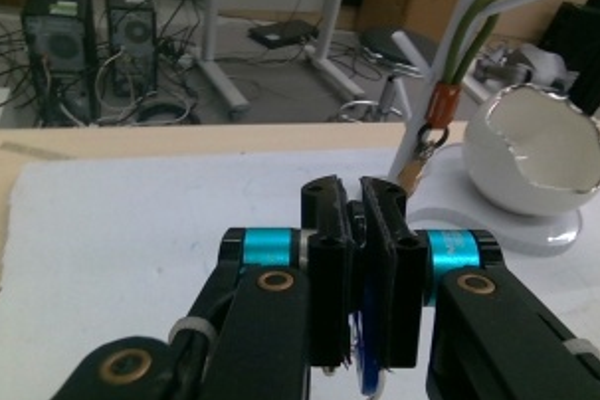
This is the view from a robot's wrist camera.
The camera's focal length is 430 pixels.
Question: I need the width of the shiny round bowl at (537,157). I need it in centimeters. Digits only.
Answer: 12.7

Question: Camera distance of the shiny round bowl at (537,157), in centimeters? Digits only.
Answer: 47.2

